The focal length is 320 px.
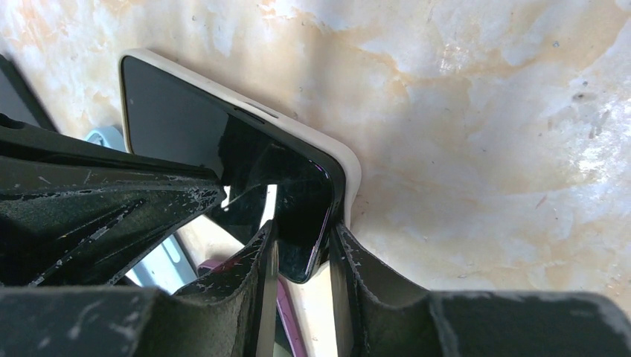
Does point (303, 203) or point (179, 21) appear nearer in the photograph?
point (303, 203)

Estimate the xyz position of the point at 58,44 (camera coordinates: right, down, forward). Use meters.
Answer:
(-0.182, -0.096, 0.224)

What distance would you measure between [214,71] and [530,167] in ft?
0.46

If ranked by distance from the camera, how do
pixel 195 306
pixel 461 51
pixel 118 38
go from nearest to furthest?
pixel 195 306 < pixel 461 51 < pixel 118 38

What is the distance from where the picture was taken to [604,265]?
103 millimetres

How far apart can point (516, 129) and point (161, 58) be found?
0.17 metres

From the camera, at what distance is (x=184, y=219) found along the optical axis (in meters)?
0.15

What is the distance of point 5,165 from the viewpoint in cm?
10.1

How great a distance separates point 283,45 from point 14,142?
0.10 metres

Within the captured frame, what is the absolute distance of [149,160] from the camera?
0.14 m

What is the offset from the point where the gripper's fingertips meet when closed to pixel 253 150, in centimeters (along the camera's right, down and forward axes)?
(-2.3, -3.4, -0.8)

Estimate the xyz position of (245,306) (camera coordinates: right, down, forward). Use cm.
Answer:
(-1.4, 2.5, 6.5)

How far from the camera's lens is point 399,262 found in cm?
14.3

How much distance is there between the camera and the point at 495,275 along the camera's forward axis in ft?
0.40

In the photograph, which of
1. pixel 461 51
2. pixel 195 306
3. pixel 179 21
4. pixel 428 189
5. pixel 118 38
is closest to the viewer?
pixel 195 306

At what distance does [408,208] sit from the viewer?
5.18 inches

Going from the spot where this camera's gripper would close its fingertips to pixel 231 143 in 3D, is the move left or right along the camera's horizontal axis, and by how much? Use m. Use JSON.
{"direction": "left", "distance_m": 0.035}

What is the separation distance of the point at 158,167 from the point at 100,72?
0.401 ft

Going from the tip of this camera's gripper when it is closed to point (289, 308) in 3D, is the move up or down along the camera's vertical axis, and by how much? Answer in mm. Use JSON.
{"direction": "down", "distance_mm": 55}

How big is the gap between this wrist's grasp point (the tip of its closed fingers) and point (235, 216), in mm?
41

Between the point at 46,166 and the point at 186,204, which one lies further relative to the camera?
the point at 186,204

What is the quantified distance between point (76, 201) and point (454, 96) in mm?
139

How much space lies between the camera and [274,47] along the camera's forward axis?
0.449 feet

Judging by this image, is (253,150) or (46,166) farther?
(253,150)

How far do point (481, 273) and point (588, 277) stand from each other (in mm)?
33

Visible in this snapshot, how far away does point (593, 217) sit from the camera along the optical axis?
0.10m

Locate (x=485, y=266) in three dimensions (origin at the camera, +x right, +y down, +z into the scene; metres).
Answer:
(0.066, 0.033, 0.124)
